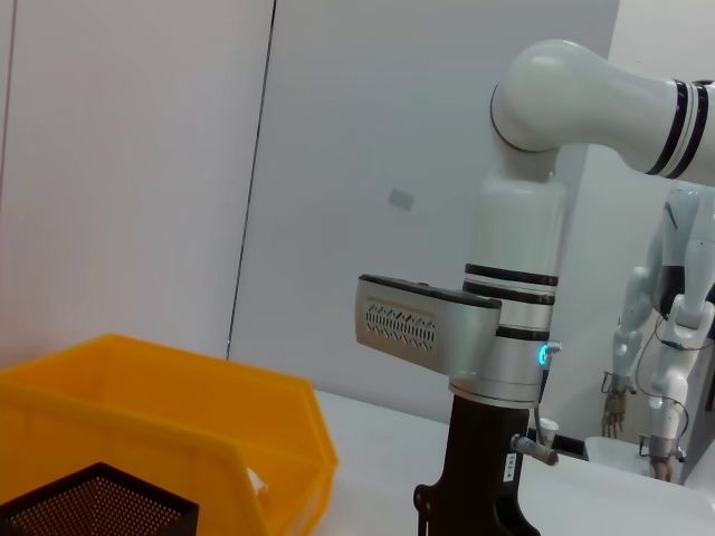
**Question:** depth of point (571,353)
A rough figure will do.
**Answer:** roughly 107 in

**Question:** depth of point (320,261)
A rough figure will do.
**Answer:** roughly 34 in

**Question:** depth of point (439,59)
A rough figure will do.
**Answer:** roughly 31 in

**Question:** depth of point (629,315)
A rough figure will do.
**Answer:** roughly 92 in

**Question:** depth of point (360,233)
A rough figure will do.
**Answer:** roughly 33 in

**Question:** depth of point (287,351)
A rough figure will do.
**Answer:** roughly 35 in

